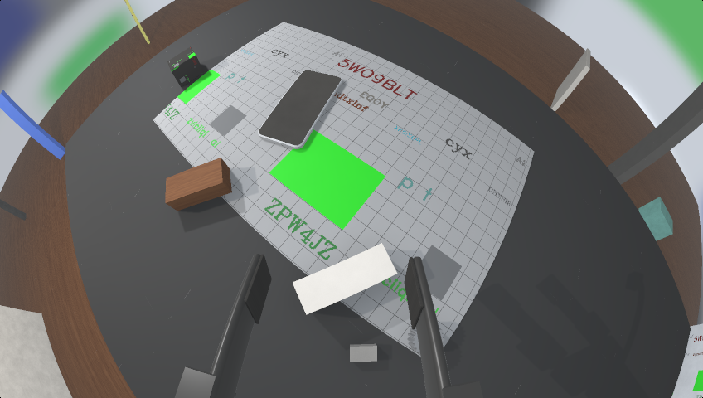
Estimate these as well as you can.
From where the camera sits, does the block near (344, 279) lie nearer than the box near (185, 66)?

Yes

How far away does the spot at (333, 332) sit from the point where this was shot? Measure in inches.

10.1

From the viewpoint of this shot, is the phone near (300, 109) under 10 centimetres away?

No

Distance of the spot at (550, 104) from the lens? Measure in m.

1.489

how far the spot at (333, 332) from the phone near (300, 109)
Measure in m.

0.314

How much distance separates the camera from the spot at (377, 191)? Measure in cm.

32.3

